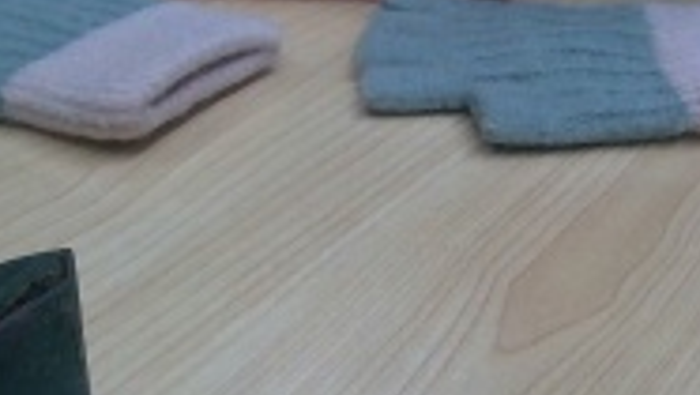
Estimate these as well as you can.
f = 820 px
> Compared with the point at (152, 231), is the point at (370, 107) closer to the camera? True or false?
False
> quick q: the point at (694, 340) under 400 mm from the cam? True or false?
True
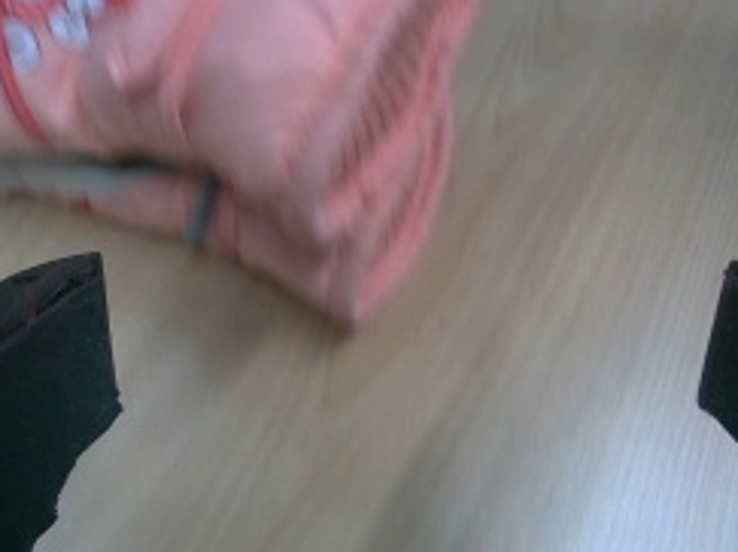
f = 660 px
> Compared with the point at (700, 192), is the point at (657, 520) closer to the camera? True or false?
True
> quick q: the point at (523, 238) under 100 mm from the cam? True or false?
False
